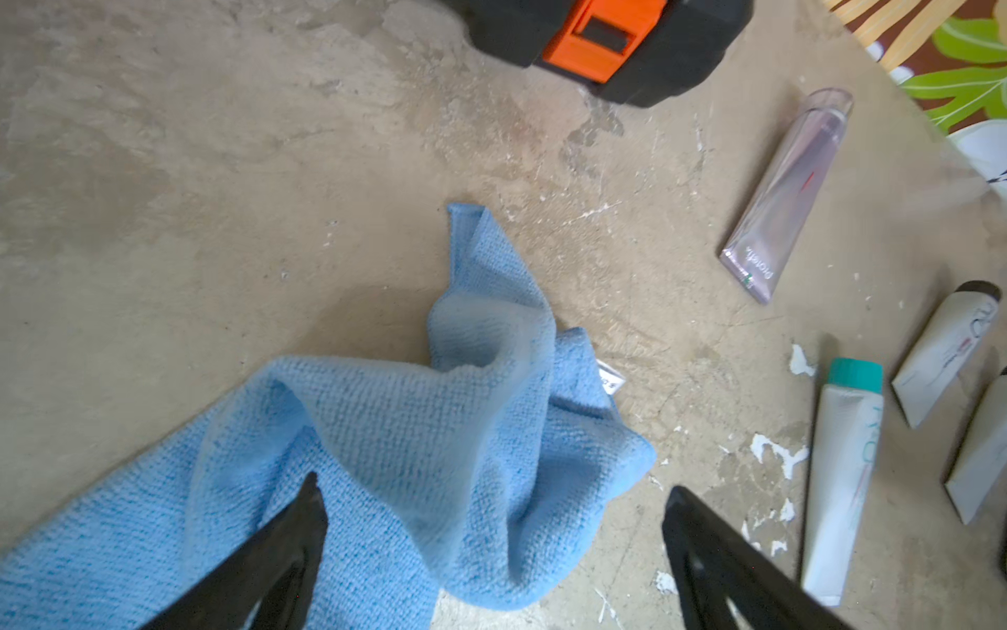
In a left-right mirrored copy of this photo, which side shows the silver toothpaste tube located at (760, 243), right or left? left
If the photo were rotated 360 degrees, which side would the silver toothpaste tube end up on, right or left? right
